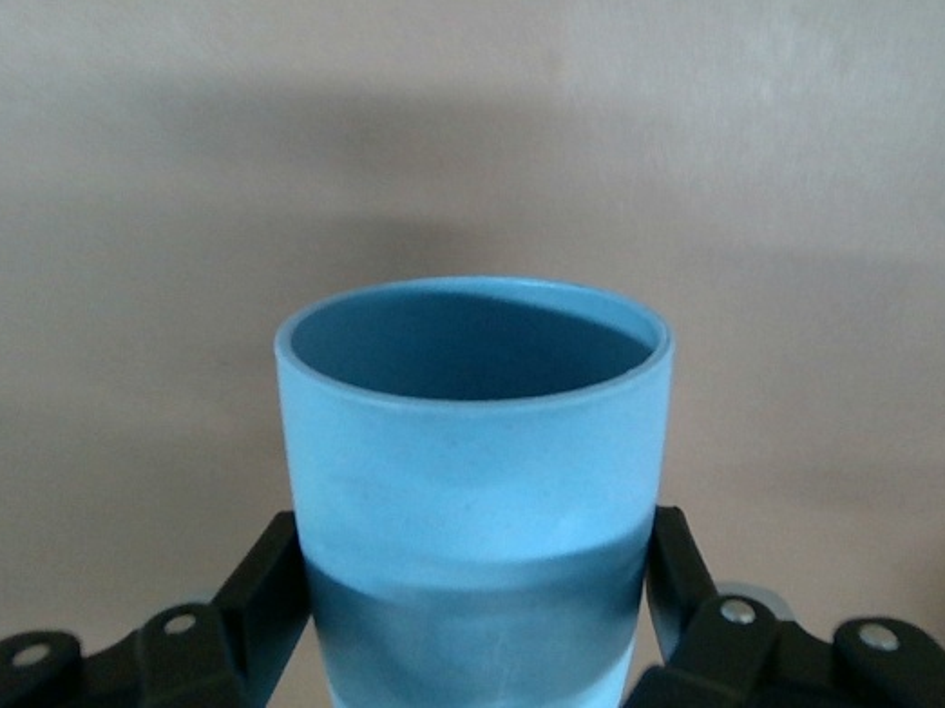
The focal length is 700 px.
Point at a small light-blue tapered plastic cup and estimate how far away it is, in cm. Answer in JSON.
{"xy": [475, 419], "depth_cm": 11.2}
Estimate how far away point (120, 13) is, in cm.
28.7
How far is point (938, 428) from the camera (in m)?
0.31
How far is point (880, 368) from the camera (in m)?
0.30
